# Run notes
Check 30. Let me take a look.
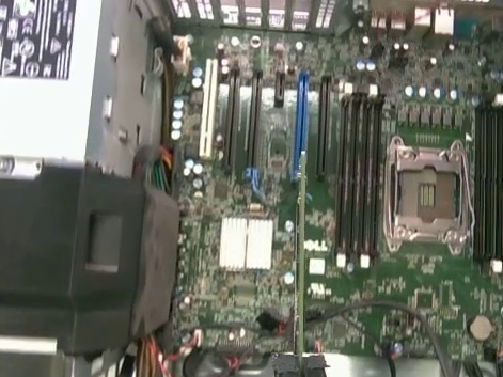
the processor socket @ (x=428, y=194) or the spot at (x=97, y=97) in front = the spot at (x=97, y=97)
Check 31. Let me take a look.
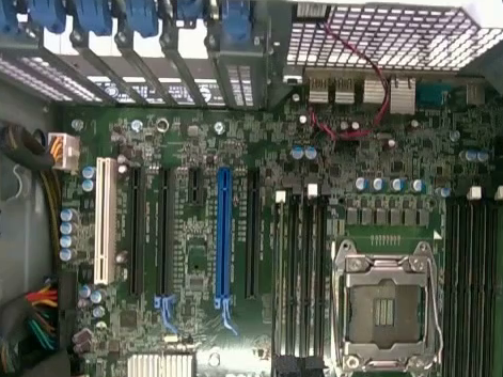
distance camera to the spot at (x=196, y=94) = 27.3 centimetres
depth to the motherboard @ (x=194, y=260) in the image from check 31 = 30.1 centimetres
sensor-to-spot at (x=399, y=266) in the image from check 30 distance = 36.0 centimetres
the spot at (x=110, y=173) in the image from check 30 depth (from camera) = 26.5 centimetres
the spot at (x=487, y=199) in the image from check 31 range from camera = 28.5 centimetres
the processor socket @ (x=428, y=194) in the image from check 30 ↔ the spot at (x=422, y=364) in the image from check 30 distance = 15.1 centimetres
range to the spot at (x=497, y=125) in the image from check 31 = 30.1 centimetres
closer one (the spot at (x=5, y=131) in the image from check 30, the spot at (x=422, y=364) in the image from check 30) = the spot at (x=5, y=131) in the image from check 30
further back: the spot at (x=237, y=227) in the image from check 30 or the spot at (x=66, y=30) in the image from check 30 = the spot at (x=237, y=227) in the image from check 30
